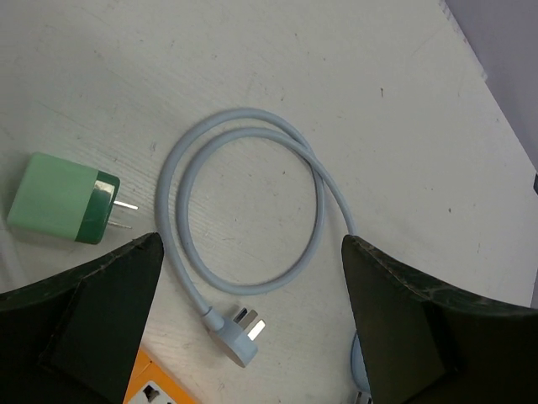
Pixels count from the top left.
- If a robot asked for the leftmost of the green plug near (64, 198) and the small plug near (229, 332) picked the green plug near (64, 198), did it make a mistake? Return JSON.
- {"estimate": "no"}
- Panning which way, right or left, would be a mistake if you want the green plug near (64, 198) centred in the shot? Return JSON.
- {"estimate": "right"}
- Sorting the green plug near (64, 198) and the small plug near (229, 332) by pixel row counted from the top, largest first, which ends up first in the list: the green plug near (64, 198) or the small plug near (229, 332)? Return JSON.
- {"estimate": "the small plug"}
- If the photo is trimmed a little at a time from the top, which of the green plug near (64, 198) or the small plug near (229, 332) gets cut off first? Return JSON.
- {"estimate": "the green plug"}
